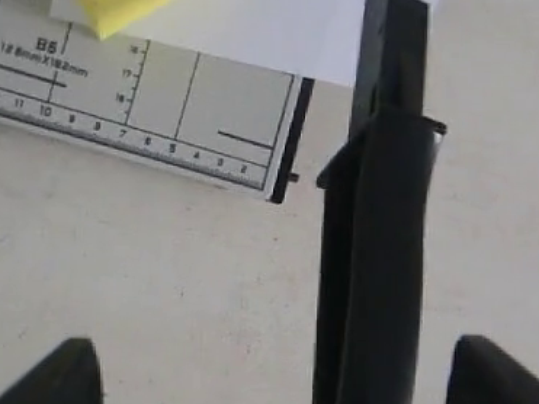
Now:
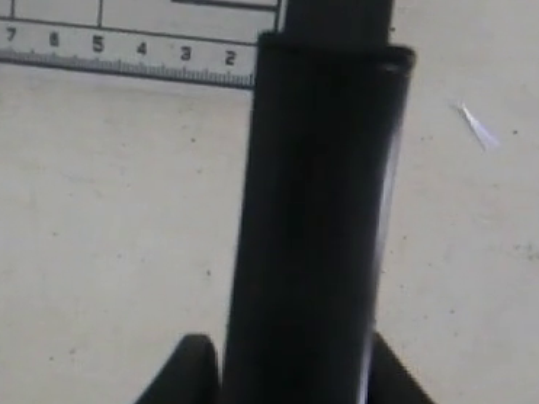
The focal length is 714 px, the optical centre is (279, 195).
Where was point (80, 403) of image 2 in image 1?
hidden
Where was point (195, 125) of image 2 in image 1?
[189, 199]
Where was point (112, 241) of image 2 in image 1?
[121, 264]
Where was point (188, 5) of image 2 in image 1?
[226, 137]
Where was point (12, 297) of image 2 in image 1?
[43, 293]
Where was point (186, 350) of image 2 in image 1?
on the gripper
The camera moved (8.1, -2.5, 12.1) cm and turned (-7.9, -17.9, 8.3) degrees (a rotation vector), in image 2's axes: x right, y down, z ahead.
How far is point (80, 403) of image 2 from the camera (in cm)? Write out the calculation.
Match in image 1: hidden, so can't triangulate
Estimated depth: about 21.4 cm
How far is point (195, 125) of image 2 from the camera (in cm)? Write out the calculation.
Match in image 1: (189, 199)
Lens distortion: small
Corrected for the turn = (189, 199) rotated by (7.9, 17.9, -8.3) degrees = (408, 96)
Disparity in x = 408 - 195 = 213 px
Pixels from centre = 408 - 279 = 129 px
Depth = (focal length * move right - pixels from centre * move ahead) / disparity = (714 * 8.1 - 129 * 12.1) / 213 = (5783.4 - 1560.9) / 213 = 4222.5 / 213 = 19.8 cm
